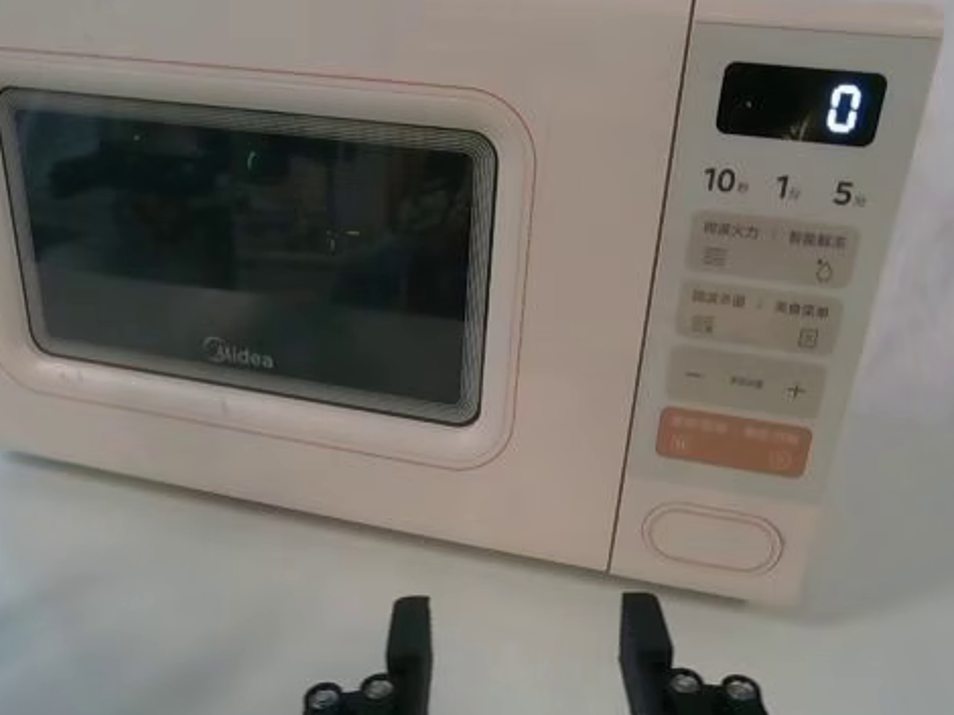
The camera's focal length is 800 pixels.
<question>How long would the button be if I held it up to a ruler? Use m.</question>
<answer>0.058 m.</answer>
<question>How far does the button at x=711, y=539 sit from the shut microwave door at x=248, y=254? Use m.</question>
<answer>0.234 m.</answer>
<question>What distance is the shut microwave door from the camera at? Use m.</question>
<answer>0.351 m.</answer>
